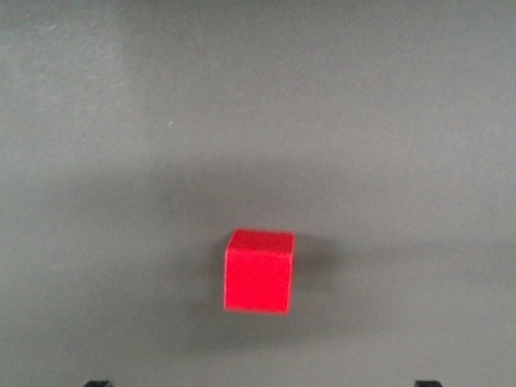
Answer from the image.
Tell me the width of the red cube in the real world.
roughly 0.034 metres
